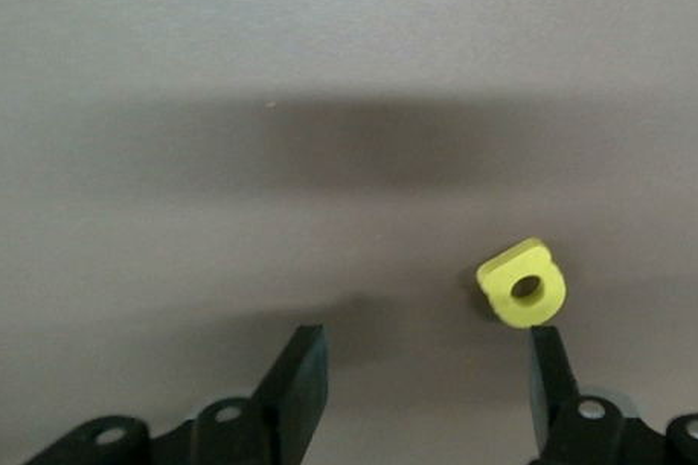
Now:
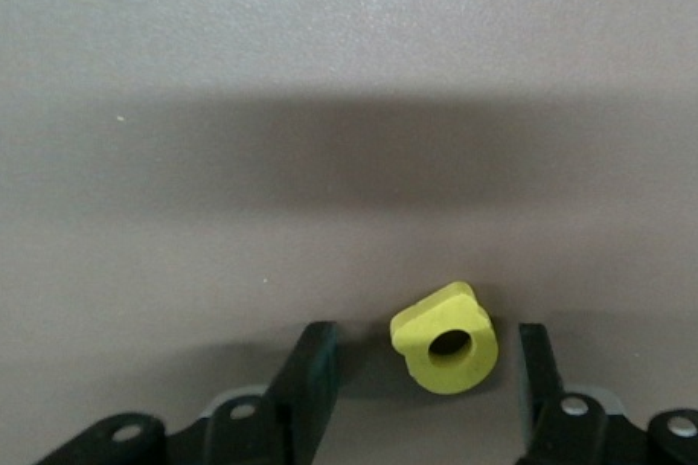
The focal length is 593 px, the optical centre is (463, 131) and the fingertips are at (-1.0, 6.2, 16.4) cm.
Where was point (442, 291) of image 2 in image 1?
[521, 245]
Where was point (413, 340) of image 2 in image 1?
[498, 284]
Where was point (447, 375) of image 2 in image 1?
[525, 312]
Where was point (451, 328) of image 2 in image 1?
[529, 274]
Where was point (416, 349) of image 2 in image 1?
[501, 291]
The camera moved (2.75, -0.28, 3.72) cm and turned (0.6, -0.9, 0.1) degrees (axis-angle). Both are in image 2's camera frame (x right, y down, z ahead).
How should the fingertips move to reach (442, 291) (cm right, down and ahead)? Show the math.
Match in image 1: (521, 245)
Lens distortion: small
With the camera's turn undone = (521, 245) rotated by (-0.6, 0.9, -0.1) degrees = (531, 252)
Shift in x = 531 − 442 = 89 px
Pixels from centre = 531 − 463 = 68 px
Depth = (focal length × move right − pixels from centre × move ahead) / shift = (593 × 2.75 − 68 × 3.72) / 89 = (1630.75 − 252.96) / 89 = 1377.79 / 89 = 15.5 cm
Right of the camera = (x − centre x) × depth / focal length = (442 − 463) × 15.5 / 593 = -0.5 cm
Down from the camera = (y − centre y) × depth / focal length = (291 − 131) × 15.5 / 593 = 4.2 cm
Offset = (right, down, depth) − fingertips = (-0.5, 4.2, 15.5) − (-1.0, 6.2, 16.4) = (0.5, -2.0, -0.9) cm
Between the fingers? no
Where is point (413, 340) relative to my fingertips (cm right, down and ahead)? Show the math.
Match in image 1: (498, 284)
Lens distortion: small
With the camera's turn undone = (498, 284) rotated by (-0.6, 0.9, -0.1) degrees = (508, 291)
Shift in x = 508 − 413 = 95 px
Pixels from centre = 508 − 463 = 45 px
Depth = (focal length × move right − pixels from centre × move ahead) / shift = (593 × 2.75 − 45 × 3.72) / 95 = (1630.75 − 167.4) / 95 = 1463.35 / 95 = 15.4 cm
Right of the camera = (x − centre x) × depth / focal length = (413 − 463) × 15.4 / 593 = -1.3 cm
Down from the camera = (y − centre y) × depth / focal length = (340 − 131) × 15.4 / 593 = 5.4 cm
Offset = (right, down, depth) − fingertips = (-1.3, 5.4, 15.4) − (-1.0, 6.2, 16.4) = (-0.3, -0.8, -1.0) cm
Between the fingers? yes
